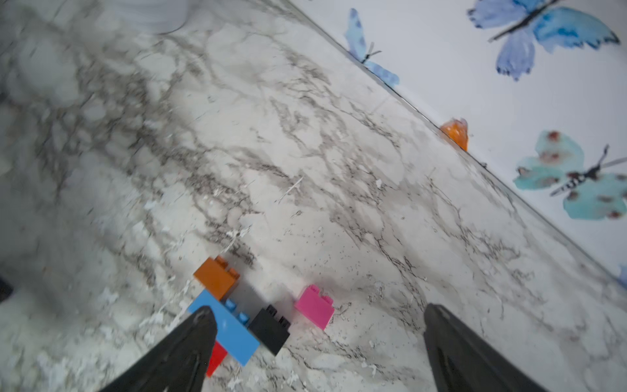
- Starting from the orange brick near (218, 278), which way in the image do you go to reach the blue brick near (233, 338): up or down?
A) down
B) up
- A
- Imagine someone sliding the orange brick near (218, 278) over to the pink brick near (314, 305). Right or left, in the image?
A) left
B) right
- B
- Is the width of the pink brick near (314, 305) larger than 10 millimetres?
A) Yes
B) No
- A
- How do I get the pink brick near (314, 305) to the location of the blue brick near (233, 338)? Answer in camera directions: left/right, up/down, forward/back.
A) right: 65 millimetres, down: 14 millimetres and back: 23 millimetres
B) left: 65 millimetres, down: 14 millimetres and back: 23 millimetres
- B
